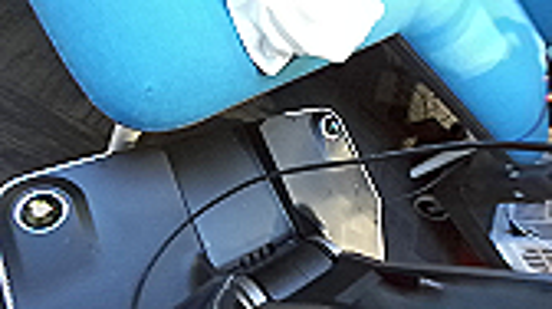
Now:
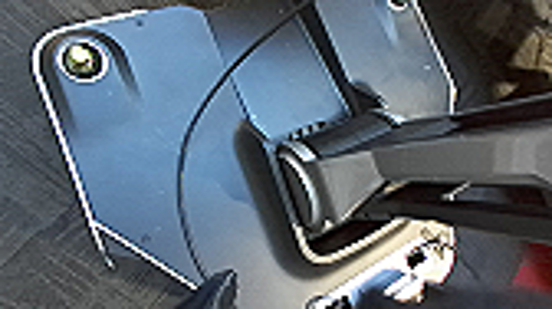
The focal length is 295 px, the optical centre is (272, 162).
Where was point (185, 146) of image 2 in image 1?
[141, 287]
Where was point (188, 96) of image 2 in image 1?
[146, 235]
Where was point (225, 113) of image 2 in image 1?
[181, 248]
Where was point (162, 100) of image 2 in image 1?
[120, 241]
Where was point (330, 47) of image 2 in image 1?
[275, 172]
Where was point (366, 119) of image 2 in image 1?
[308, 251]
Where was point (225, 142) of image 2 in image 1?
[180, 278]
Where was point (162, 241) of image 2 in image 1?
out of view
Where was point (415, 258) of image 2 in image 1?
out of view
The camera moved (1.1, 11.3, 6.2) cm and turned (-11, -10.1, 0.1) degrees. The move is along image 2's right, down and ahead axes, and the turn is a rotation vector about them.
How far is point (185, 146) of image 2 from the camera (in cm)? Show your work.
Match in image 1: (141, 287)
Lens distortion: small
Without the rotation = (141, 287) rotated by (11, 10.1, -0.1) degrees = (205, 220)
Parallax in y = 220 - 146 = 74 px
Pixels from centre = 220 - 162 = 58 px
Depth = (focal length × move down - pixels from centre × move ahead) / parallax = (295 × 11.3 - 58 × 6.2) / 74 = (3333.5 - 359.6) / 74 = 2973.9 / 74 = 40.2 cm
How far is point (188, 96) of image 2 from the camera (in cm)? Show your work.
Match in image 1: (146, 235)
Lens distortion: small
Without the rotation = (146, 235) rotated by (11, 10.1, -0.1) degrees = (206, 175)
Parallax in y = 175 - 96 = 79 px
Pixels from centre = 175 - 162 = 13 px
Depth = (focal length × move down - pixels from centre × move ahead) / parallax = (295 × 11.3 - 13 × 6.2) / 79 = (3333.5 - 80.6) / 79 = 3252.9 / 79 = 41.2 cm
